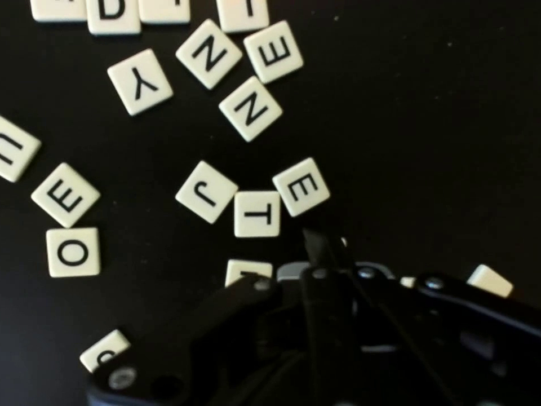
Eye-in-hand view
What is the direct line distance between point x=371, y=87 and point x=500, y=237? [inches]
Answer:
Around 3.6 in.
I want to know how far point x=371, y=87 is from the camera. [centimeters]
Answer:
Depth: 17.3 cm.
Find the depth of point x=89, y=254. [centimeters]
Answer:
Estimated at 16.0 cm.
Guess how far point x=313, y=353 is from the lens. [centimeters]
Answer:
8.5 cm.
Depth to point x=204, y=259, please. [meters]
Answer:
0.170 m.
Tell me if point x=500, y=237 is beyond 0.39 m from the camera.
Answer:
No
